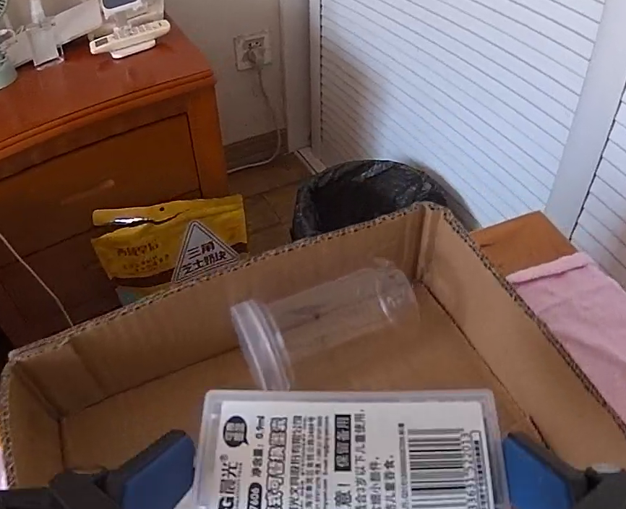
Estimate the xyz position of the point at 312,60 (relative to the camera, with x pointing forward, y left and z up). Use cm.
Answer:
(123.2, 0.5, 46.5)

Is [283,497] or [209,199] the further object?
[209,199]

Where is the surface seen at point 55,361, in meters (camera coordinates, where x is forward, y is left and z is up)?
(0.249, 0.132, -0.051)

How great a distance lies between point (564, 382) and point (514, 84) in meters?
0.559

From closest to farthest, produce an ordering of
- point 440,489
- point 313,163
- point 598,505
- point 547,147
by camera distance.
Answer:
point 598,505, point 440,489, point 547,147, point 313,163

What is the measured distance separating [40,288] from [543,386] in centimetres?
82.9

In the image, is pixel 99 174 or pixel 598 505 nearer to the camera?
pixel 598 505

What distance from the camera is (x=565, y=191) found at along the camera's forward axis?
0.600 meters

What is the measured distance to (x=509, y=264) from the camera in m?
0.368

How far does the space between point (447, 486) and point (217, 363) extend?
0.639ft

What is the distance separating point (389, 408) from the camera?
0.143 metres

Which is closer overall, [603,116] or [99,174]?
[603,116]

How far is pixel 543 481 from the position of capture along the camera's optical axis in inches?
4.23

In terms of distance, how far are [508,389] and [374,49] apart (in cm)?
84.2

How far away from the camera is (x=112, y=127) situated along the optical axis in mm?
725

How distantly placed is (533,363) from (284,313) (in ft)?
0.414

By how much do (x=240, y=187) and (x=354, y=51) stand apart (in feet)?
1.521

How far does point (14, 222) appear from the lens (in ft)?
2.394

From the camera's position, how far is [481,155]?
0.800 meters

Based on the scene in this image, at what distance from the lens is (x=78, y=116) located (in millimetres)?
685

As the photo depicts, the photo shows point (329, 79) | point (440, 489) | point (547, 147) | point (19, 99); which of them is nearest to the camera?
point (440, 489)

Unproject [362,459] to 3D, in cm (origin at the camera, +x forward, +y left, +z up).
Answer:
(13.5, -1.3, -5.4)

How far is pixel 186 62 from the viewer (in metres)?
0.763
